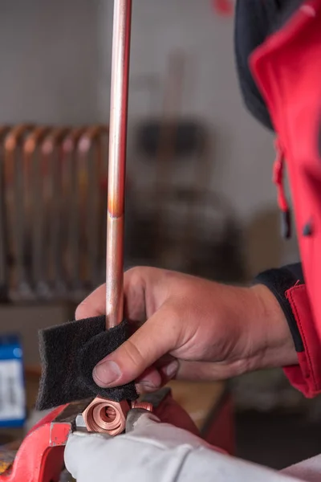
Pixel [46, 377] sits 23 in from the camera.
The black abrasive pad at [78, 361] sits 23 in from the camera.
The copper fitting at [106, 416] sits 24 in from the camera.
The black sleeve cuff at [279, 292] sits 27 in from the camera.
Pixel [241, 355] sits 28 in from the camera.
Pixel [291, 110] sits 20 in from the camera.
